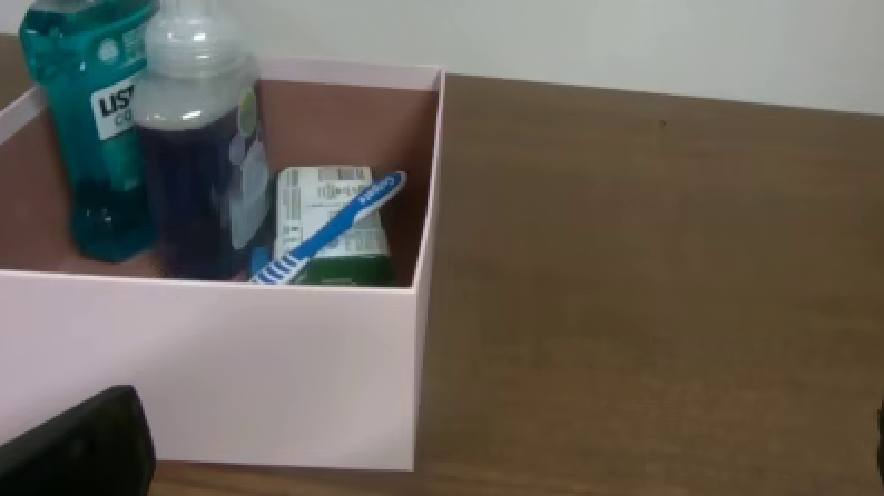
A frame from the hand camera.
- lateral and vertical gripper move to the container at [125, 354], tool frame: left: 12.8 cm, then down: 9.1 cm
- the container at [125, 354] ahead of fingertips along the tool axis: 12.4 cm
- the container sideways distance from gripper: left: 12.8 cm
